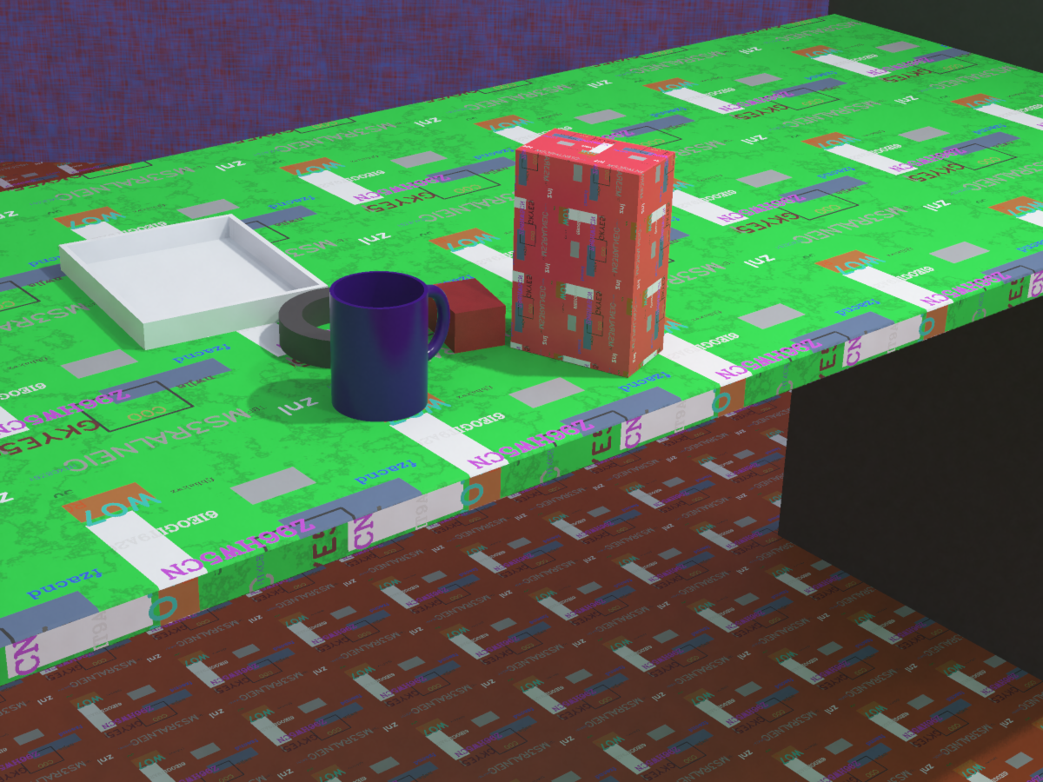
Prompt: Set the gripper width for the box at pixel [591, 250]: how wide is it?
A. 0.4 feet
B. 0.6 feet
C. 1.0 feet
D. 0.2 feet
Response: A. 0.4 feet

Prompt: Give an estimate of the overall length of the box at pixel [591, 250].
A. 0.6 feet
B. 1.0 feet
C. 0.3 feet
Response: A. 0.6 feet

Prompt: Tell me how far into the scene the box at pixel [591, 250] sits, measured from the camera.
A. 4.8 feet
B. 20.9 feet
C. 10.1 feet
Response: A. 4.8 feet

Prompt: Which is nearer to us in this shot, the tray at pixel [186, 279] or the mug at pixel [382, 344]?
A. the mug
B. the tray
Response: A. the mug

